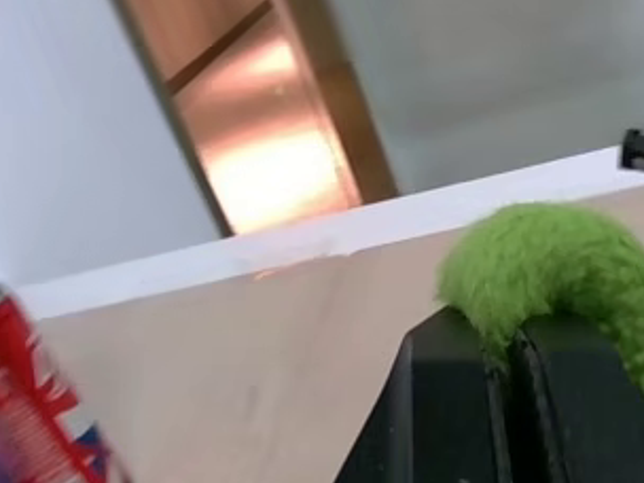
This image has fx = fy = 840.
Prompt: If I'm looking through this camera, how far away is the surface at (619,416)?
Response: 2.6 inches

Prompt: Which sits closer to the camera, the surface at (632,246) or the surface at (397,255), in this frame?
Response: the surface at (632,246)

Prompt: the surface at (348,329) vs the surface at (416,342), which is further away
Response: the surface at (348,329)

